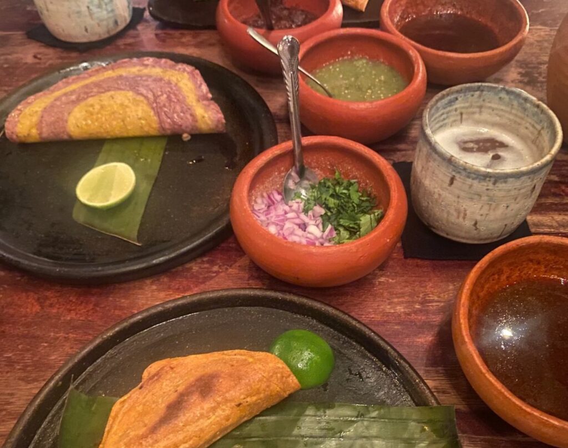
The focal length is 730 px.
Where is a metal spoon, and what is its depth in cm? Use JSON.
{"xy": [290, 80], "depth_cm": 48.0}
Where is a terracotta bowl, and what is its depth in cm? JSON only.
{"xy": [321, 256], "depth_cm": 44.4}
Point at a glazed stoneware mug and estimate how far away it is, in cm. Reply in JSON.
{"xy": [489, 177], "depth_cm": 43.7}
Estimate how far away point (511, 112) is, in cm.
48.7
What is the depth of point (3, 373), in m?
0.454
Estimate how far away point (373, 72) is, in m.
0.571
